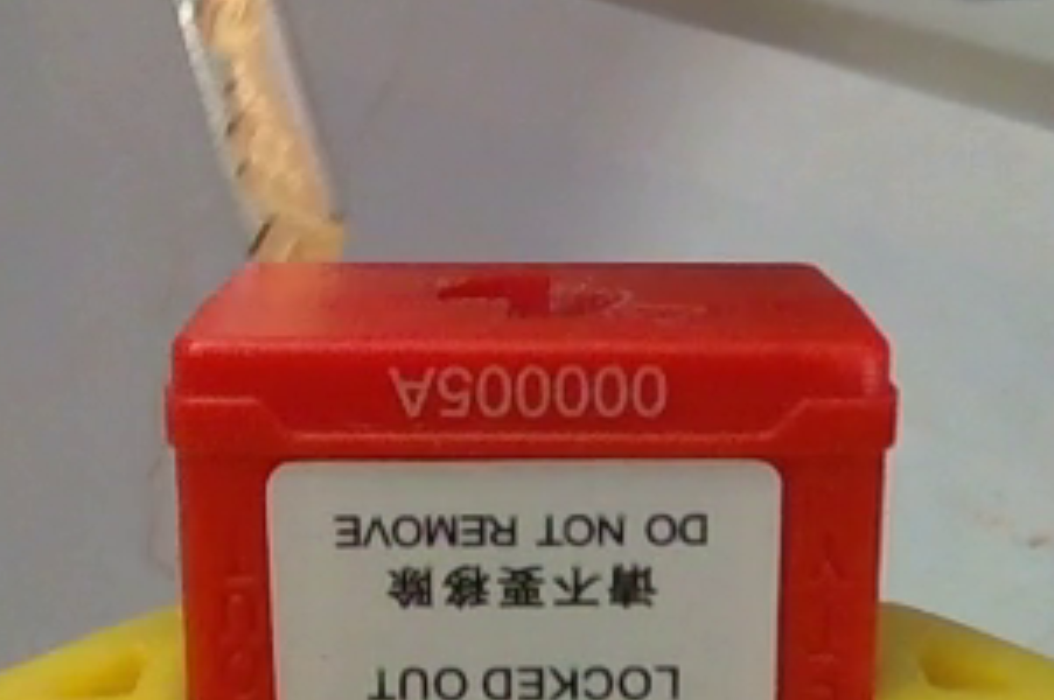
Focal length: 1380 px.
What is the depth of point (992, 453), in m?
0.335
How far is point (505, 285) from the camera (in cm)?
8.3
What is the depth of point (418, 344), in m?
0.071
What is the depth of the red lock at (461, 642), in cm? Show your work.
True size ≈ 3.6 cm
Edges: (190, 642), (873, 642)
Size in pixels = 873 − 190 = 683 px
Depth = focal length × true size / size in pixels = 1380 × 3.6 / 683 = 7.3 cm
